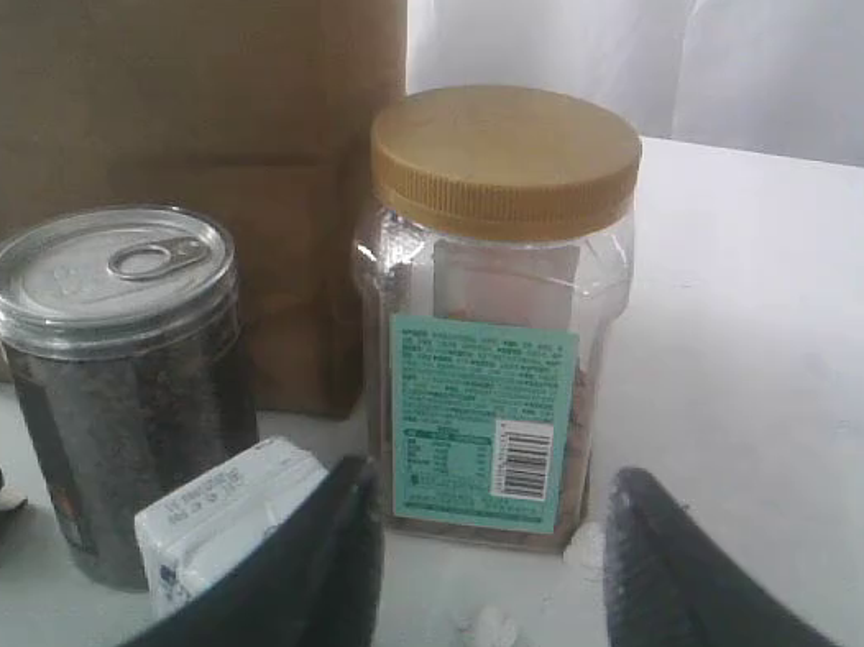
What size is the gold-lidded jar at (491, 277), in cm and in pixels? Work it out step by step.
Actual size ≈ 17.8 cm
Opposite edges: (453, 538), (519, 88)
Size in pixels = √((519 - 453)² + (538 - 88)²) = 455 px
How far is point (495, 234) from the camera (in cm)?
25.0
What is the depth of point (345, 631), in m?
0.095
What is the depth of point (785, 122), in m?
0.736
